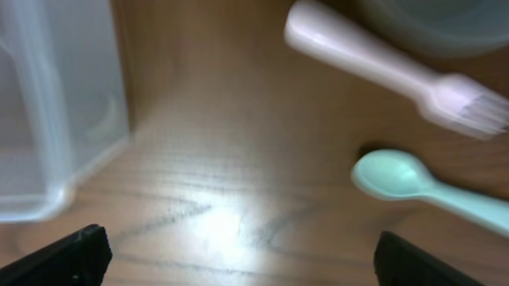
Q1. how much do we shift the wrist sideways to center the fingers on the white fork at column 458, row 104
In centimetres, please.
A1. Right: 14.8 centimetres

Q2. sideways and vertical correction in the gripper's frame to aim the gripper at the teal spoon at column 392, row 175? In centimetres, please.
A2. Right: 11.2 centimetres and down: 3.3 centimetres

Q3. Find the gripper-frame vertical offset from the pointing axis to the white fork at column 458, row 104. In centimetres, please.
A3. Up: 1.8 centimetres

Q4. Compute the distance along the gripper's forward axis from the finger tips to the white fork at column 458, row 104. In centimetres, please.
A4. Roughly 11.6 centimetres

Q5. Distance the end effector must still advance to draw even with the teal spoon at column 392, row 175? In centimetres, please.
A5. Roughly 10.9 centimetres

